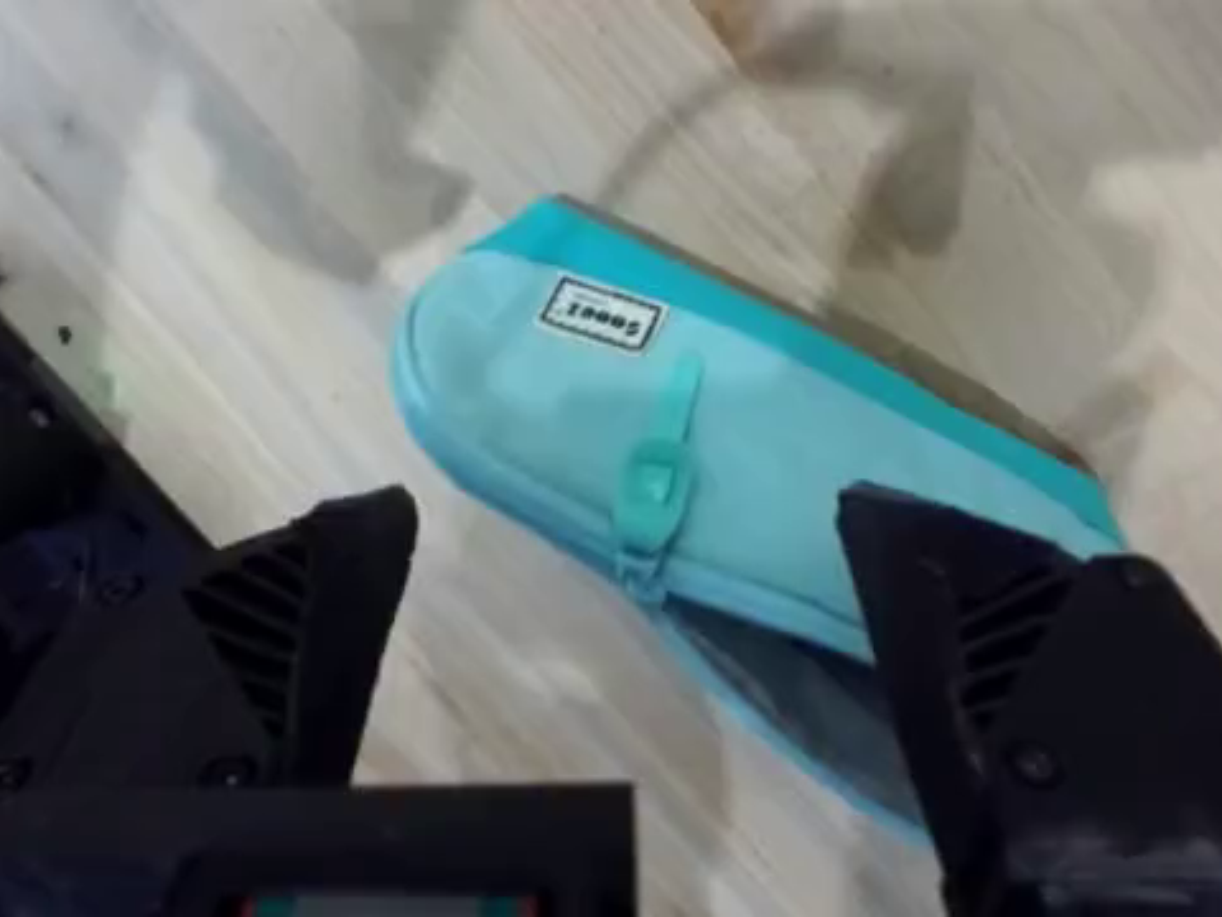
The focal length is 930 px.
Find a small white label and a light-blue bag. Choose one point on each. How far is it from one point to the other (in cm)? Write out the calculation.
Small white label: at (594, 314), depth ~ 27.0 cm
Light-blue bag: at (663, 421), depth ~ 24.8 cm
Gap in the image plane ~ 3.7 cm
Depth gap = 27.0 - 24.8 = 2.2 cm
Total distance = sqrt(gap in the image plane**2 + depth gap**2) = sqrt(3.7**2 + 2.2**2) = 4.3 cm
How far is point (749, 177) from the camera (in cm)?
28.9
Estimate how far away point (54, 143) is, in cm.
35.0
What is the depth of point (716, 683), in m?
0.239
